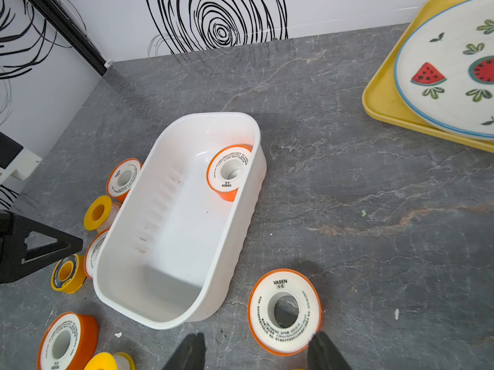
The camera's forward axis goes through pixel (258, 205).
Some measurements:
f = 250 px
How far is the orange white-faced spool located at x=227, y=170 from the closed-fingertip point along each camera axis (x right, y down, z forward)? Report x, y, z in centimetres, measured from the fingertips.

(-3.8, -9.4, 23.9)

